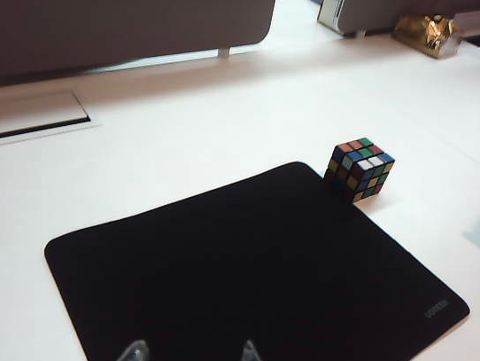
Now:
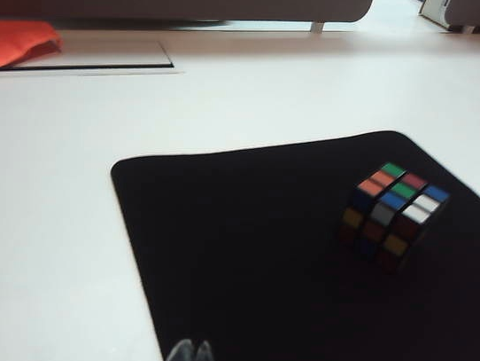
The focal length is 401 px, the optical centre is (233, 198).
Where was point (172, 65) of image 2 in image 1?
[88, 118]
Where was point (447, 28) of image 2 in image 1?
[342, 35]
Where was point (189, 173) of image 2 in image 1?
[119, 240]
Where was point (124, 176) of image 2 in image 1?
[58, 256]
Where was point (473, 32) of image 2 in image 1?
[365, 35]
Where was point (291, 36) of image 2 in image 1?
[201, 65]
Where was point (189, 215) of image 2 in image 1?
[123, 285]
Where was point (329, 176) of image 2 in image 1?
[244, 220]
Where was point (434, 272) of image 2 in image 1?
[333, 299]
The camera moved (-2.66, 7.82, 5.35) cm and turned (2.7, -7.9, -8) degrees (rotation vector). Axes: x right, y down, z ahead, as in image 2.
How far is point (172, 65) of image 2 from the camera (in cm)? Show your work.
In image 1: (88, 118)
Lens distortion: small
Corrected for the turn = (88, 118) rotated by (-2.7, 7.9, 8) degrees = (159, 125)
Shift in y = 125 − 65 = 60 px
Pixels from centre = 125 − 198 = -73 px
Depth = (focal length × move down − pixels from centre × move ahead) / shift = (401 × 7.82 − (-73) × 5.35) / 60 = (3135.82 − (-390.55)) / 60 = 3526.37 / 60 = 58.8 cm
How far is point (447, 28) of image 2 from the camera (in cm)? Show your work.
In image 1: (342, 35)
Lens distortion: small
Corrected for the turn = (342, 35) rotated by (-2.7, 7.9, 8) degrees = (423, 70)
Shift in y = 70 − 28 = 42 px
Pixels from centre = 70 − 198 = -128 px
Depth = (focal length × move down − pixels from centre × move ahead) / shift = (401 × 7.82 − (-128) × 5.35) / 42 = (3135.82 − (-684.8)) / 42 = 3820.62 / 42 = 91.0 cm
